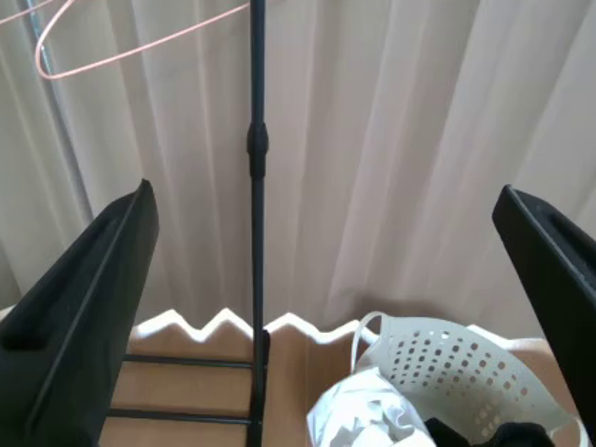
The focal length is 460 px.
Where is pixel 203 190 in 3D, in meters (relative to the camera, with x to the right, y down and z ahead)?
(-0.223, -0.078, 1.105)

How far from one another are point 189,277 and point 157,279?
13.0 centimetres

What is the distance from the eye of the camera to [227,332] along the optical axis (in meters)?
1.431

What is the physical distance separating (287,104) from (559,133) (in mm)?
551

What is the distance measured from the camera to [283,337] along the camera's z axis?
4.688ft

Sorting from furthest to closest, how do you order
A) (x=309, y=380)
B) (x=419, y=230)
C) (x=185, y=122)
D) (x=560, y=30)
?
(x=309, y=380), (x=419, y=230), (x=185, y=122), (x=560, y=30)

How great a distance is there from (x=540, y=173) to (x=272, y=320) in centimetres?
84.6

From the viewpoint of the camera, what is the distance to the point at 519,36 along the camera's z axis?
2.647 ft

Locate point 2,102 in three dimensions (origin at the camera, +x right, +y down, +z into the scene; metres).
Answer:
(-0.607, -0.249, 0.944)

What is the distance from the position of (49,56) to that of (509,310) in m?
1.311

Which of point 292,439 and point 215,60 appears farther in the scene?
point 292,439

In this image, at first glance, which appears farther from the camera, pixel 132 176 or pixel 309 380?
pixel 309 380

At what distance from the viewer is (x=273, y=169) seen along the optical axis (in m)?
1.040

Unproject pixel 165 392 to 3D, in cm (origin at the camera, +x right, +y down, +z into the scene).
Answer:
(-36.4, 46.3, 127.0)

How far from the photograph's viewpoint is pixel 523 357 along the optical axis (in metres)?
1.421

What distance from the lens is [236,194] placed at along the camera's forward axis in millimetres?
1095

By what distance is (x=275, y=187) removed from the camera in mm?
1085

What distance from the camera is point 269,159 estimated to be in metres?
1.013

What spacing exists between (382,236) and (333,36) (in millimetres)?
526

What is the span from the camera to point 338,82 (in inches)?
35.38

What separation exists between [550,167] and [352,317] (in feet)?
2.292

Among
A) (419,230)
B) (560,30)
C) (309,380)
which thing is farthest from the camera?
(309,380)

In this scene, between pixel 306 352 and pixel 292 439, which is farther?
pixel 306 352
